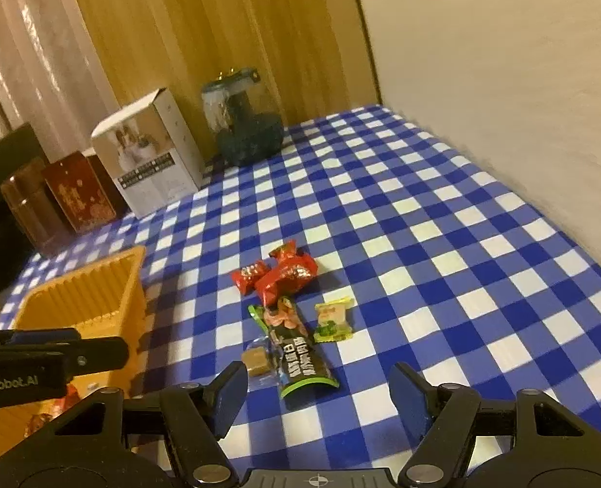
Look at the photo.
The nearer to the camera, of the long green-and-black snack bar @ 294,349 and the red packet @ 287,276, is the long green-and-black snack bar.
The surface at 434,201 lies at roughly 41 cm from the camera.
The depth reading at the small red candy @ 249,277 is 38 cm.
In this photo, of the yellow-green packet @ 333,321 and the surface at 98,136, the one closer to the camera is the yellow-green packet @ 333,321.
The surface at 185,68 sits 63 cm from the camera.
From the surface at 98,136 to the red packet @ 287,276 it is 45 cm.
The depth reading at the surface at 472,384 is 22 cm.
